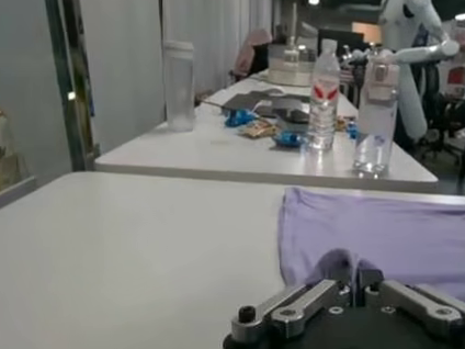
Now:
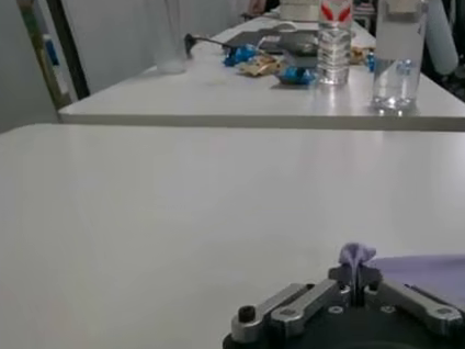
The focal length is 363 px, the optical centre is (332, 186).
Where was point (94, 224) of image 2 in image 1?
[149, 251]
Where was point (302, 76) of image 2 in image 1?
[295, 140]
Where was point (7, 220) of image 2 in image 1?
[81, 246]
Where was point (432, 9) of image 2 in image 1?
[404, 85]
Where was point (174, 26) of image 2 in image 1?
[187, 92]
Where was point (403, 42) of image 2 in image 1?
[379, 121]
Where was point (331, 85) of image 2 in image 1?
[319, 149]
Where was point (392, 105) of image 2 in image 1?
[369, 170]
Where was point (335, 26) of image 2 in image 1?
[324, 103]
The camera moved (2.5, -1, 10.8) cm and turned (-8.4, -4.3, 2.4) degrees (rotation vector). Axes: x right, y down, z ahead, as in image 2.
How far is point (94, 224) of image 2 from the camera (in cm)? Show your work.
Match in image 1: (149, 251)
Lens distortion: small
Without the rotation = (149, 251) rotated by (8.4, 4.3, -2.4) degrees = (186, 202)
Shift in x = 186 - 94 = 92 px
Pixels from centre = 186 - 332 = -146 px
Depth = (focal length × move right - pixels from centre × move ahead) / shift = (363 × 2.5 - (-146) × 10.8) / 92 = (907.5 - (-1576.8)) / 92 = 2484.3 / 92 = 27.0 cm
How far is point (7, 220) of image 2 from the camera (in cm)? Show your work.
Match in image 1: (81, 246)
Lens distortion: too large to triangulate
Estimated depth ≈ 26.7 cm
